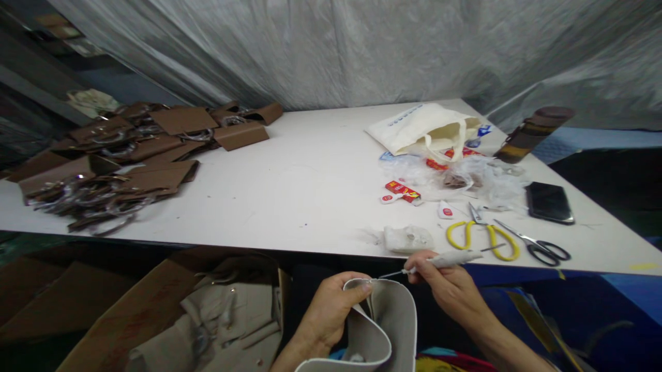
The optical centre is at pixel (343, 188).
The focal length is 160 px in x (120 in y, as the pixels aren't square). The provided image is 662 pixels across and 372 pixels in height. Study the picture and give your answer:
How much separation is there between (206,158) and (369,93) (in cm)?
109.4

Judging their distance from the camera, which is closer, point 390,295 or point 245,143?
point 390,295

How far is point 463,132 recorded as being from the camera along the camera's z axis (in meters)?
0.576

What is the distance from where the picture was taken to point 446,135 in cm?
71.6

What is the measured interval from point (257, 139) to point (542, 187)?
1152 millimetres

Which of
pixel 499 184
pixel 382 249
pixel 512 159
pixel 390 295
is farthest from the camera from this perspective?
pixel 512 159

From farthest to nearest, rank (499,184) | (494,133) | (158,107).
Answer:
(158,107) > (494,133) > (499,184)

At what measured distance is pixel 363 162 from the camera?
655mm

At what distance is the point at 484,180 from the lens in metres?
0.463

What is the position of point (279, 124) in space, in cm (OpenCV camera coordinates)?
(-41.6, -54.8, 106.3)

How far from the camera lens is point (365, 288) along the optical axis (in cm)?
26.4

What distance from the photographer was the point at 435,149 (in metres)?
0.645

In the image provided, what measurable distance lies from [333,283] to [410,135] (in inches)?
26.07

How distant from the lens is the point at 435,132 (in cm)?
72.6

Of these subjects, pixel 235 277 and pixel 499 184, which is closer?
pixel 499 184

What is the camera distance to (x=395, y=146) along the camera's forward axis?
0.635 m

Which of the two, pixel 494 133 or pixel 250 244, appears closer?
pixel 250 244

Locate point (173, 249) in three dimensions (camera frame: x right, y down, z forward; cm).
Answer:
(-65.4, 31.3, 63.1)

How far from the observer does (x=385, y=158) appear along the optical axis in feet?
2.099

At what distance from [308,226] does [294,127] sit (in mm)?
866

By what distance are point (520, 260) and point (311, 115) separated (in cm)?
130.9

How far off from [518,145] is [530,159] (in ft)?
0.317

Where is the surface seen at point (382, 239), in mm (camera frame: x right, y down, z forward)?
(90, 159, 379)
